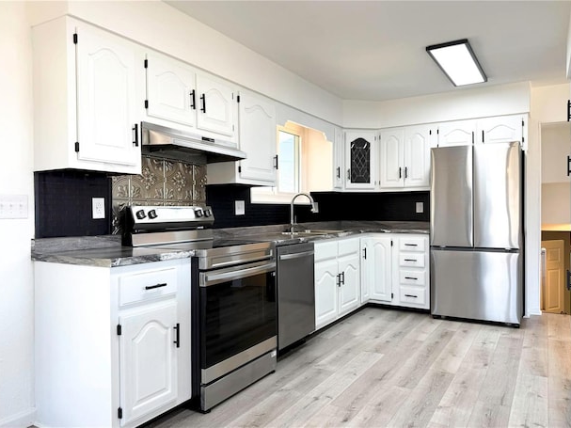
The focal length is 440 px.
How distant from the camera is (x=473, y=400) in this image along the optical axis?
2443 mm

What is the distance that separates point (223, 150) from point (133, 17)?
3.09ft

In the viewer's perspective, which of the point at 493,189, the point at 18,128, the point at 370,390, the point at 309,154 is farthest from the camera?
the point at 309,154

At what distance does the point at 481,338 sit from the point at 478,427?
63.2 inches

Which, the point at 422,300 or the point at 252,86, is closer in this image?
the point at 252,86

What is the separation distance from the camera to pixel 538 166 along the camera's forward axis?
172 inches

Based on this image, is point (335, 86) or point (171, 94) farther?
point (335, 86)

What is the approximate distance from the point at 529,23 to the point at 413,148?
1946mm

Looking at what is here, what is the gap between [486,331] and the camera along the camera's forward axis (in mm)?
3792

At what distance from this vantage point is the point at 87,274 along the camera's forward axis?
6.41ft

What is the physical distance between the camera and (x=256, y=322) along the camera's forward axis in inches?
106

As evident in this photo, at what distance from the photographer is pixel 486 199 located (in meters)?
3.98

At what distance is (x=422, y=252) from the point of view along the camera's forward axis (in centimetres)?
439

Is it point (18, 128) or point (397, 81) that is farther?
point (397, 81)

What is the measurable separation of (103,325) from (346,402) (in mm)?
1375

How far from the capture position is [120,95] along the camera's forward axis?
2.35 m

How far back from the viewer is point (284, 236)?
11.5 feet

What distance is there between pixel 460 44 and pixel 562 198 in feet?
12.4

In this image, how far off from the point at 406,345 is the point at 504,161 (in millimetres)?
1899

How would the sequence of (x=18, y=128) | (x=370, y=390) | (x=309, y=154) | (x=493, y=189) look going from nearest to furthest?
1. (x=18, y=128)
2. (x=370, y=390)
3. (x=493, y=189)
4. (x=309, y=154)

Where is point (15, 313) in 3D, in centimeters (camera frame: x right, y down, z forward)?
(-132, 49, 215)

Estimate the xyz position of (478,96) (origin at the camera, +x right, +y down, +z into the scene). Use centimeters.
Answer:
(194, -119, 438)

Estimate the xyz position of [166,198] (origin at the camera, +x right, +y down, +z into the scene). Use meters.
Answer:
(-0.80, -0.11, 2.95)
